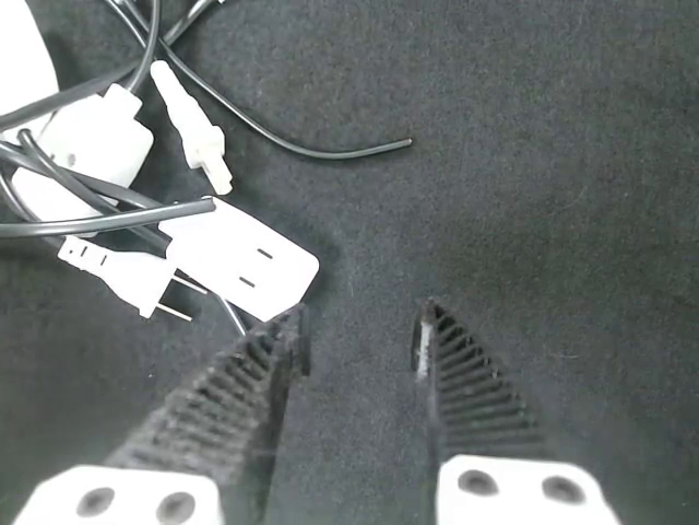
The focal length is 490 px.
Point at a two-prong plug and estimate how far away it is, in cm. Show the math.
Position in the image: (121, 273)
Opposite edges: (117, 296), (147, 252)
Apparent size = √((147 - 117)² + (296 - 252)²) = 53 px
Real size ≈ 1.9 cm
Depth = focal length × real size / apparent size = 490 × 1.9 / 53 = 17.6 cm
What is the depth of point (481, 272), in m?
0.20
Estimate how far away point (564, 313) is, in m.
0.20
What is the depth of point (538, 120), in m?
0.20
